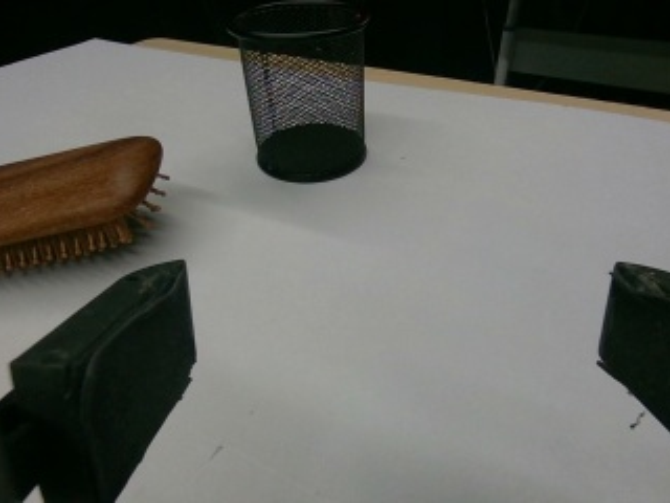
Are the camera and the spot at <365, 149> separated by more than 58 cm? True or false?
false
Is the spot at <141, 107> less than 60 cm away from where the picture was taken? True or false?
true
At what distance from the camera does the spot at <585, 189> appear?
~29.7 cm
